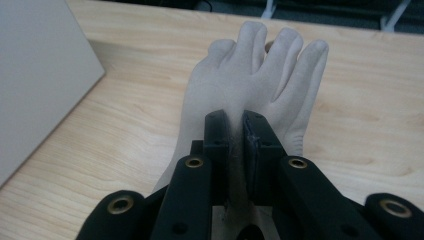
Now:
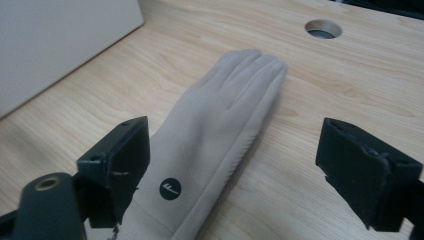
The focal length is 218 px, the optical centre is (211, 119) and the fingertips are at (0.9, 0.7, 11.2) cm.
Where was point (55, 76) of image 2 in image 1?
[19, 159]
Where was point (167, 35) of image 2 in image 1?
[134, 82]
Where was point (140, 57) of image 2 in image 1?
[113, 113]
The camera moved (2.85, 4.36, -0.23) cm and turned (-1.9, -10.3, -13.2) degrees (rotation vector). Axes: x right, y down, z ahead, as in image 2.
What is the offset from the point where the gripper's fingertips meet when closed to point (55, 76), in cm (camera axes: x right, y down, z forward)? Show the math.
Match in image 1: (19, 159)
Lens distortion: small
With the camera's turn undone = (19, 159) rotated by (1.9, 10.3, 13.2) degrees = (77, 112)
Parallax in y = 112 − 76 = 36 px
Pixels from centre = 112 − 119 = -7 px
Depth = (focal length × move down − pixels from centre × move ahead) / parallax = (218 × 4.36 − (-7) × (-0.23)) / 36 = (950.48 − 1.61) / 36 = 948.87 / 36 = 26.4 cm
Right of the camera ≈ -19.1 cm
Down from the camera ≈ -5.3 cm
Offset = (right, down, depth) − fingertips = (-19.1, -5.3, 26.4) − (0.9, 0.7, 11.2) = (-20.0, -6.0, 15.2) cm
Between the fingers? no
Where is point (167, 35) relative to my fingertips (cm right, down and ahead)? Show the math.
Match in image 1: (134, 82)
Lens distortion: small
With the camera's turn undone = (134, 82) rotated by (1.9, 10.3, 13.2) degrees = (186, 65)
Parallax in y = 65 − 35 = 30 px
Pixels from centre = 65 − 119 = -54 px
Depth = (focal length × move down − pixels from centre × move ahead) / parallax = (218 × 4.36 − (-54) × (-0.23)) / 30 = (950.48 − 12.42) / 30 = 938.06 / 30 = 31.3 cm
Right of the camera ≈ -6.4 cm
Down from the camera ≈ -12.2 cm
Offset = (right, down, depth) − fingertips = (-6.4, -12.2, 31.3) − (0.9, 0.7, 11.2) = (-7.3, -12.9, 20.1) cm
Between the fingers? no
